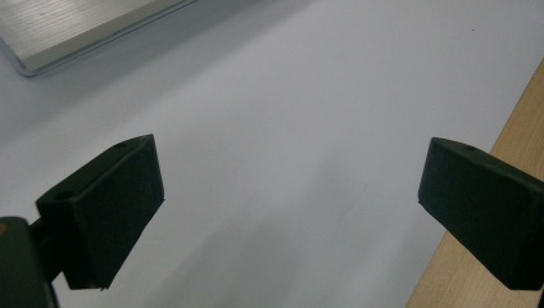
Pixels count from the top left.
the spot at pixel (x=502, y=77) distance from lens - 22 cm.
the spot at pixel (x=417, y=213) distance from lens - 15 cm.
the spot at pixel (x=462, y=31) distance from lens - 24 cm.
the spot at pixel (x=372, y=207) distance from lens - 15 cm.
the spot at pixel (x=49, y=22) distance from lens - 20 cm.
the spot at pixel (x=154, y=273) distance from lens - 13 cm.
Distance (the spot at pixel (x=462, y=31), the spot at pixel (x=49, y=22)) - 33 cm.
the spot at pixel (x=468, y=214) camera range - 8 cm.
